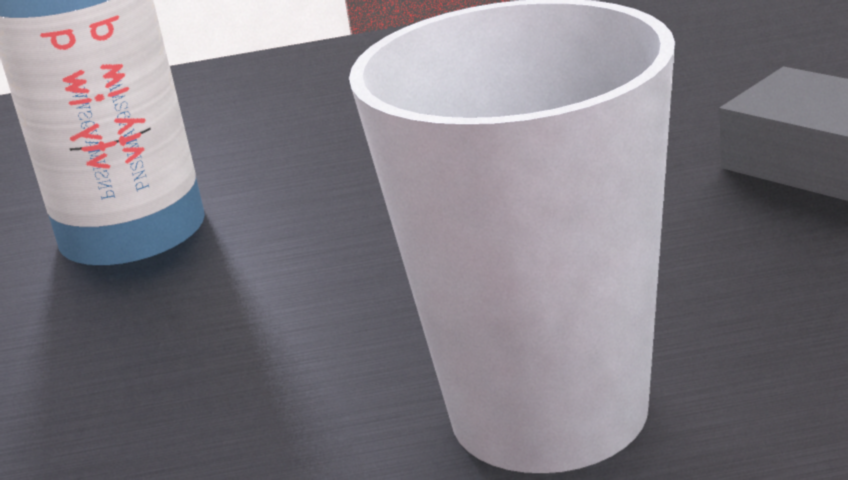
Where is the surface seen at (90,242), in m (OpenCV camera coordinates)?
(-0.112, 0.001, 0.450)

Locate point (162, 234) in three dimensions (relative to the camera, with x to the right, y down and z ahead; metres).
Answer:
(-0.089, -0.002, 0.454)

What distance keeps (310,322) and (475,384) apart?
0.098 meters

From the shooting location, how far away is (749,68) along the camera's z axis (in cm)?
52.5

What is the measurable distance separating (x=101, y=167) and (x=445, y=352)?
0.168 meters

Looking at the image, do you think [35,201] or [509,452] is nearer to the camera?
[509,452]

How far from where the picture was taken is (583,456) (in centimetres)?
32.4

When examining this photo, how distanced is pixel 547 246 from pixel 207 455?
11.9cm

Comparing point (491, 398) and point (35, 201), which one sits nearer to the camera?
point (491, 398)

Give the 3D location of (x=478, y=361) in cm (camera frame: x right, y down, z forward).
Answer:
(1.3, 2.8, 31.1)

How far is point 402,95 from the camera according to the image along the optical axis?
0.325 m

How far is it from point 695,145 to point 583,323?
189mm

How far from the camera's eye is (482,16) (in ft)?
1.086

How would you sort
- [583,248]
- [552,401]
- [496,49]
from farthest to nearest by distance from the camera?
[496,49] → [552,401] → [583,248]

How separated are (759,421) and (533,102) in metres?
0.098

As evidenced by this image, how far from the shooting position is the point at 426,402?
0.359 m

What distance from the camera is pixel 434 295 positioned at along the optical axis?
1.009 ft

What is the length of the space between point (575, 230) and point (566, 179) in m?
0.014

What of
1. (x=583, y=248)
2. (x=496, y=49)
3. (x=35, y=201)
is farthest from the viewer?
(x=35, y=201)

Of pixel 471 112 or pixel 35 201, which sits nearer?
pixel 471 112

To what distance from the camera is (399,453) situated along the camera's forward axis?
0.341 meters

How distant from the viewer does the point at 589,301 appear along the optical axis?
0.979 feet

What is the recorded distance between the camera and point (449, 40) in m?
0.331
